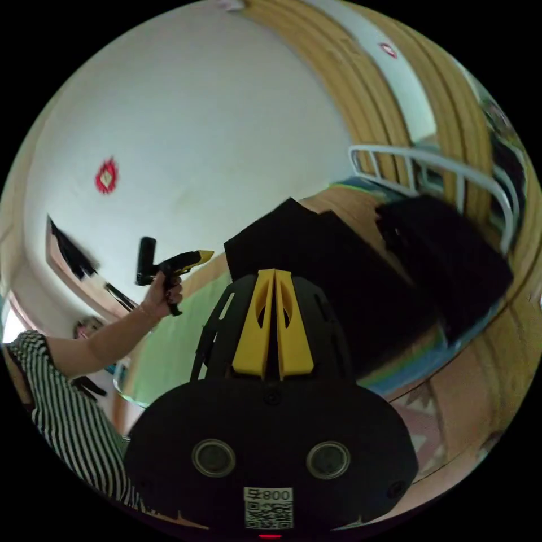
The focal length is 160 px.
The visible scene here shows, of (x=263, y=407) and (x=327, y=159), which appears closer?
(x=263, y=407)

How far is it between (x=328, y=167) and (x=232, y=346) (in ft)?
3.06

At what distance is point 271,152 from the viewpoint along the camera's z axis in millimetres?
635

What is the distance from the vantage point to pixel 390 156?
412 millimetres

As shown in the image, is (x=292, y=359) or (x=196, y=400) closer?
(x=196, y=400)

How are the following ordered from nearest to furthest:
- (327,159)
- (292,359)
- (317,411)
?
1. (317,411)
2. (292,359)
3. (327,159)

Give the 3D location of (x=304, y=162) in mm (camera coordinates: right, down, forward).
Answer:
(160, -586, 675)

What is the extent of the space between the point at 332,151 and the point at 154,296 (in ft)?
3.14

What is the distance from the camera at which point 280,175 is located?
726mm

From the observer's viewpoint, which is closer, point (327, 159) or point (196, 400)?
point (196, 400)

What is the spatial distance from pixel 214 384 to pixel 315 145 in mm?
923

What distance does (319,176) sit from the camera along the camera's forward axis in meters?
0.73

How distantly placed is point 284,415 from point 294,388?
10mm

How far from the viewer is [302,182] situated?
0.76 m

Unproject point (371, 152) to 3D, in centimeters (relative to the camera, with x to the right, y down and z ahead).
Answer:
(42.5, -53.6, 46.8)

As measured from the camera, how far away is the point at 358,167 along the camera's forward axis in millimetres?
661

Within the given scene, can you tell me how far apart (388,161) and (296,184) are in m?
0.48

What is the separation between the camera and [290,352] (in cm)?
6.6

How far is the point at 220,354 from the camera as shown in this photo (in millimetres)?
63

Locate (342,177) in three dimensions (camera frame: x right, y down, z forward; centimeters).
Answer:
(38.8, -55.5, 72.9)

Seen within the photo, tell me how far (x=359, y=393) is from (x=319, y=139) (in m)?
0.92

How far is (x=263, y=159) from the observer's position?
65.8cm

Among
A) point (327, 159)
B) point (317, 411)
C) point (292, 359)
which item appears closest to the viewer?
point (317, 411)
